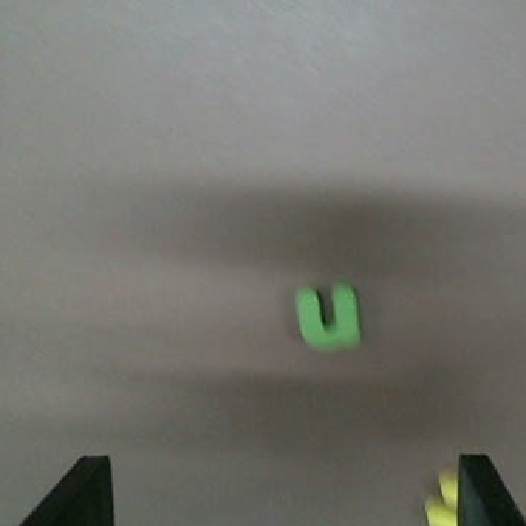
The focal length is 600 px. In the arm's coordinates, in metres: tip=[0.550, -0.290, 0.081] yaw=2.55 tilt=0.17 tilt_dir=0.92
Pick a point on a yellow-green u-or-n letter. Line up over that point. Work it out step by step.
Yellow-green u-or-n letter: pixel (327, 331)
Going straight down, the gripper lands at: (300, 339)
Gap right in the picture ≈ 0.012 m
Gap up in the picture ≈ 0.004 m
Picture right, in the arm's axes = (cos(yaw), sin(yaw)) = (cos(2.55), sin(2.55)) = (-0.830, 0.558)
Picture up, in the arm's axes = (-sin(yaw), cos(yaw)) = (-0.558, -0.830)
Move = gap right · picture right + gap up · picture up = 0.012 · (-0.830, 0.558) + 0.004 · (-0.558, -0.830) = (-0.012, 0.003) m
New position = tip + move = (0.550, -0.290) + (-0.012, 0.003) = (0.538, -0.287) m
Distance to move = √((-0.012)² + 0.003²) = 0.012 m
Lined up before moving (within 0.02 m)? 0.012 < 0.02, so yes
